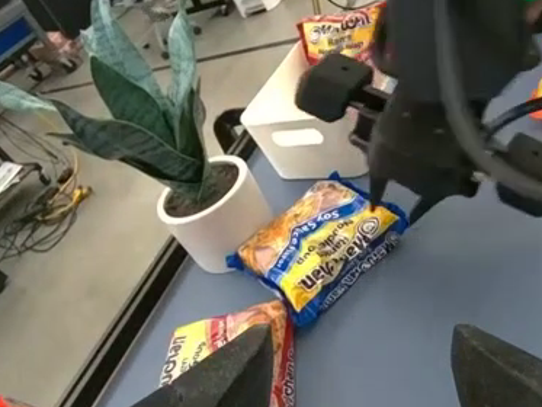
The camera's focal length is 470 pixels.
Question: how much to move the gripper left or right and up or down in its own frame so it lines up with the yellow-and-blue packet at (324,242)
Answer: Left by 0.3 in; down by 2.7 in.

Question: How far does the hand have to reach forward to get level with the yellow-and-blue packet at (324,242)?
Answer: 11.4 in.

